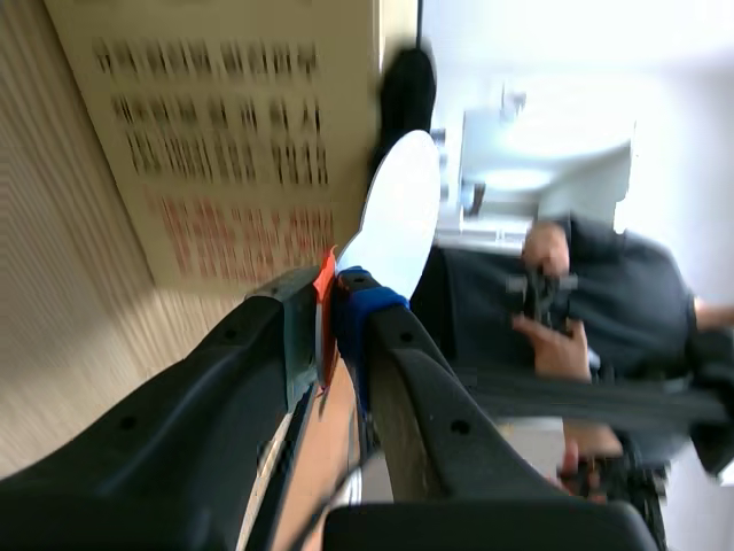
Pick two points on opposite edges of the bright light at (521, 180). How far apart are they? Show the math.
Physical span ≈ 47.1 cm
Endpoints: (484, 180), (551, 180)
Span in pixels = 551 - 484 = 67 px
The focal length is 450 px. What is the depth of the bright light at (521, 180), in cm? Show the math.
Depth = focal length × physical span / span in pixels = 450 × 47.1 / 67 = 316.3 cm
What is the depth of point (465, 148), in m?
3.097
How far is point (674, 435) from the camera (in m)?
0.807
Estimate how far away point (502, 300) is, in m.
0.986
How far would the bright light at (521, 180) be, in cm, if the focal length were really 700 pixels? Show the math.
Depth = focal length × physical span / span in pixels = 700 × 47.1 / 67 = 492.1 cm
